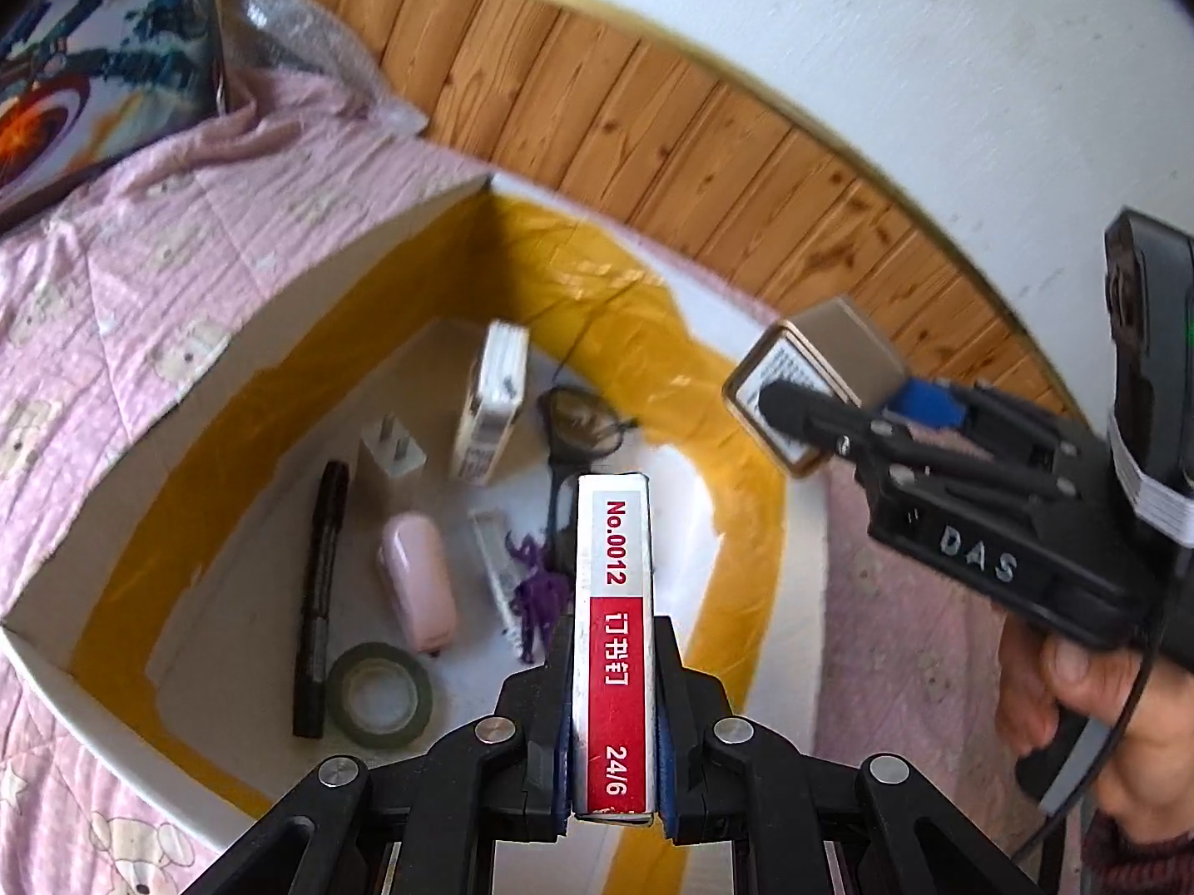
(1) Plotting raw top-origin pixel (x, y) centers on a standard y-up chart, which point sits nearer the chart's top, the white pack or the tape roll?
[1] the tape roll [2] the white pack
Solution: [1]
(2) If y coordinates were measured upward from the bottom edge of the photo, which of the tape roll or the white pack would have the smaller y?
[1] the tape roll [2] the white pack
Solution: [1]
